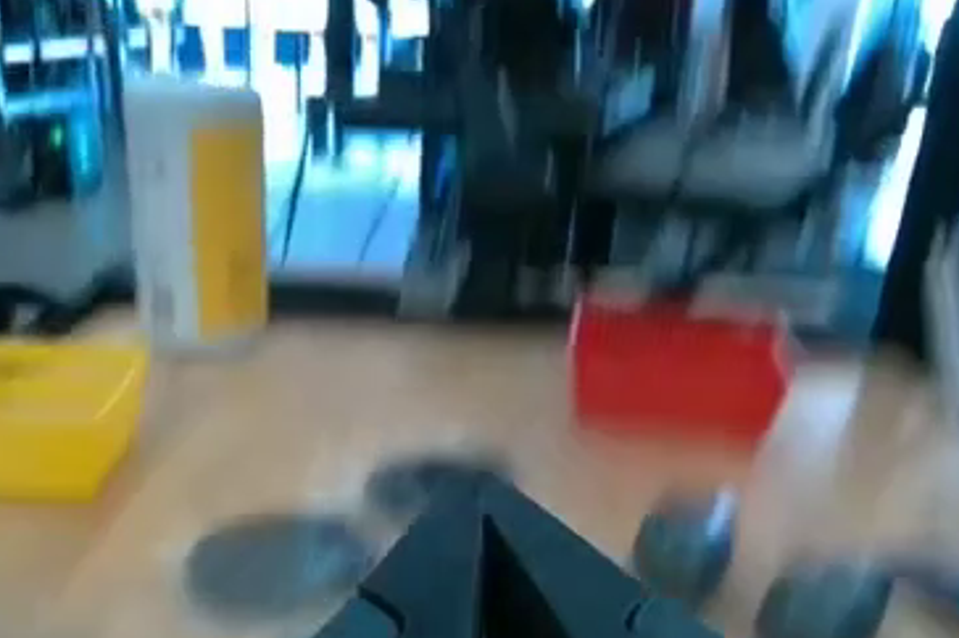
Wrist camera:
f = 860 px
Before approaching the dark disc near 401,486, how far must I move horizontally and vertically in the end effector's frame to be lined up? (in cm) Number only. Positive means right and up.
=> -0.7, -19.2
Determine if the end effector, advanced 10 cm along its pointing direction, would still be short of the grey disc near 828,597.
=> Yes
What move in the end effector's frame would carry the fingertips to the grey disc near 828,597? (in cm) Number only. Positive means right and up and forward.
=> +17.8, -16.5, +21.6
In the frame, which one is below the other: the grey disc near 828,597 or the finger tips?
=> The grey disc near 828,597
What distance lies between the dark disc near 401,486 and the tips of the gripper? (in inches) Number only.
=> 16.4
